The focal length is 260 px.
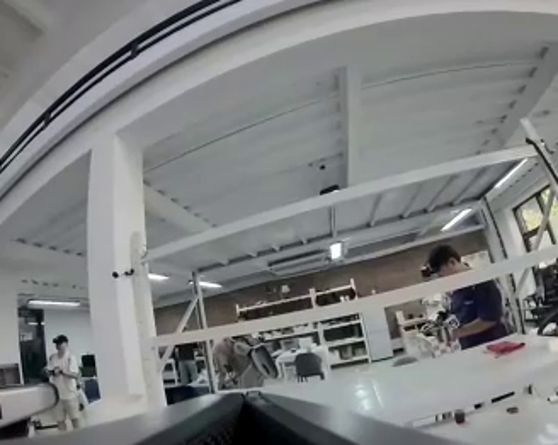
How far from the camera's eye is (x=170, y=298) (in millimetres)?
4018

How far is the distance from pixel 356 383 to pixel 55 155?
99.15 inches

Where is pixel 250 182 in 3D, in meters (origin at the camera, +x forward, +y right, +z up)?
(2.786, -0.297, 0.436)

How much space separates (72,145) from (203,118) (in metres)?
0.97

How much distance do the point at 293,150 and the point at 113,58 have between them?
1953 millimetres

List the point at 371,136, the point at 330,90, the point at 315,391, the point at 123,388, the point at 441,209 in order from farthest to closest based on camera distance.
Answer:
the point at 371,136
the point at 330,90
the point at 441,209
the point at 315,391
the point at 123,388

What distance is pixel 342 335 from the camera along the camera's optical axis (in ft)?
17.22

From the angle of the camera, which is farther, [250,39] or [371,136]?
[371,136]

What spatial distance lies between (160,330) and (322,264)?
331.4 centimetres

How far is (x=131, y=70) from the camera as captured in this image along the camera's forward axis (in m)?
1.35

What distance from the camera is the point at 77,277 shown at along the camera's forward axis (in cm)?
361.1

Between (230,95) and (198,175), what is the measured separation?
1201mm

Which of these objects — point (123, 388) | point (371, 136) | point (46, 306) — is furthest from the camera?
point (46, 306)

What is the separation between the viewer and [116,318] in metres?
0.97

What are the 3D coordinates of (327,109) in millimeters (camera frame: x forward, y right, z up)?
(2060, 398, 917)

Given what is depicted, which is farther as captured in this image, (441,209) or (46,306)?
(46,306)

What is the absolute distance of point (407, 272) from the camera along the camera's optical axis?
15.581ft

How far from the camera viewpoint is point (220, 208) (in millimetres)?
3140

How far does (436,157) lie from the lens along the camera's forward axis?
118.36 inches

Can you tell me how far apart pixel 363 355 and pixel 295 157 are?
4660mm

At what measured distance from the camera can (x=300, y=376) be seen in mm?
3902

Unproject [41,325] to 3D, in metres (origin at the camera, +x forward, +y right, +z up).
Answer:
(3.205, -4.250, -1.704)

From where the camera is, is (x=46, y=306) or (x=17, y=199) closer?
(x=17, y=199)
